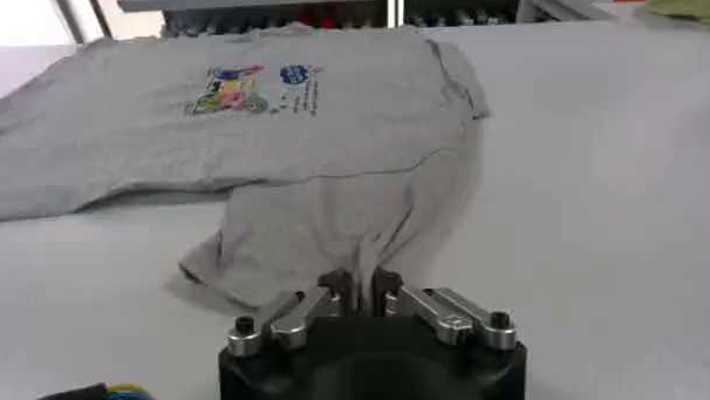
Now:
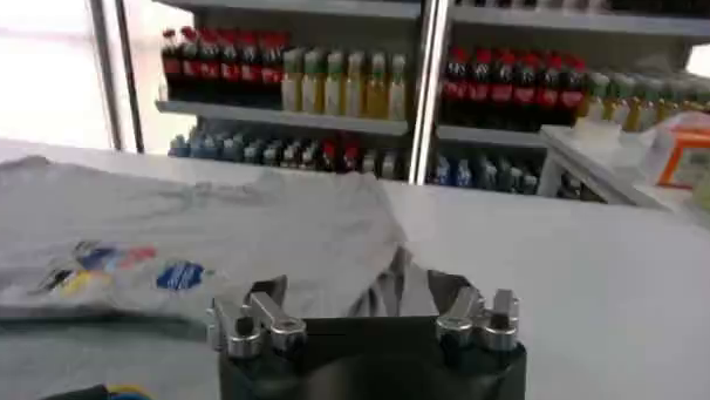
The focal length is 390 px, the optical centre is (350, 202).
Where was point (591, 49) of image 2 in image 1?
out of view
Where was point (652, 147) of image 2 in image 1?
out of view
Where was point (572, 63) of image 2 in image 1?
out of view
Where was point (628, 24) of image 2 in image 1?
out of view
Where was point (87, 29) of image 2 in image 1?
out of view
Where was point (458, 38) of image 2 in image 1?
out of view
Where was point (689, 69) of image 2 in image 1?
out of view
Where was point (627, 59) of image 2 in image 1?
out of view
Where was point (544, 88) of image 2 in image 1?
out of view
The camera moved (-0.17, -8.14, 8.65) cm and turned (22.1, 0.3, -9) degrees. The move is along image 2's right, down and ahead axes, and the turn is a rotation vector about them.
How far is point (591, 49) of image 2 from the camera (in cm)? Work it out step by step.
Match in image 1: out of view, so can't triangulate
Estimated depth ≈ 139.1 cm
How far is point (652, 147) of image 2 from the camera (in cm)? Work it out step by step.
Match in image 1: out of view, so can't triangulate
Estimated depth ≈ 68.7 cm
